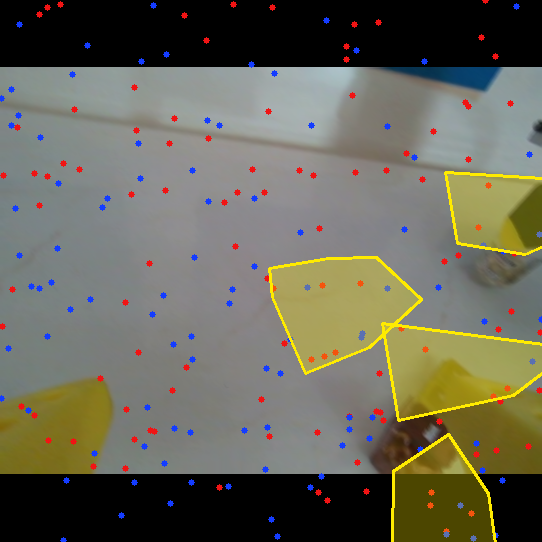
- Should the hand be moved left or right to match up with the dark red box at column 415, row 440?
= right
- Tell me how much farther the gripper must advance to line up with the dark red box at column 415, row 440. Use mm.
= 88
